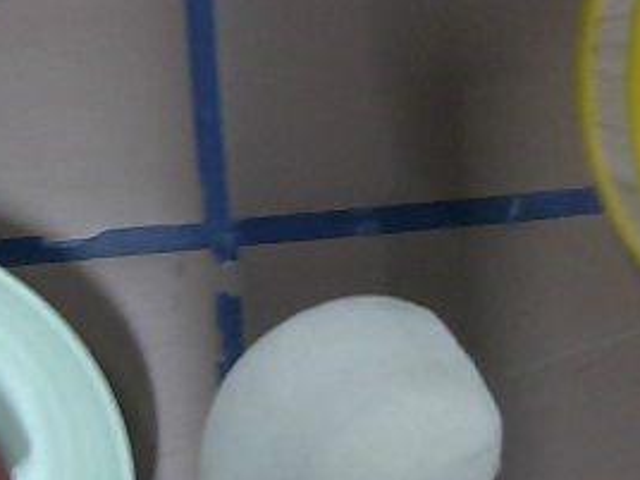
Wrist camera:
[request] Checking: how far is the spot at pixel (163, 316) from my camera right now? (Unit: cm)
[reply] Looks like 40.2 cm.
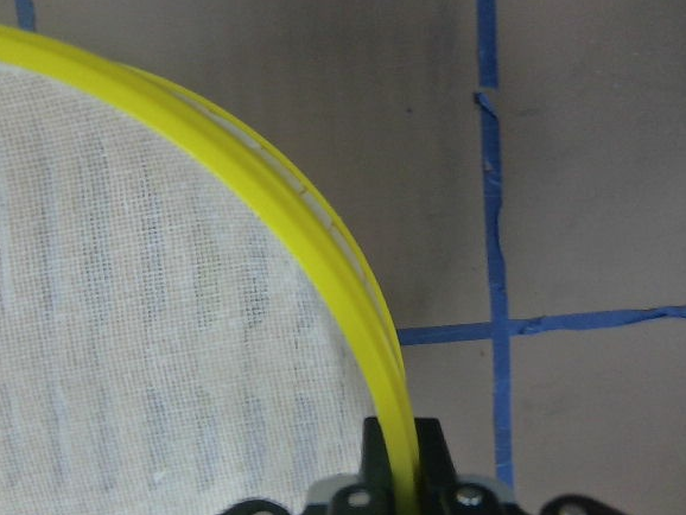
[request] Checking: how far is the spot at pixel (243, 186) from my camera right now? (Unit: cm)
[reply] Looks like 10.2 cm.
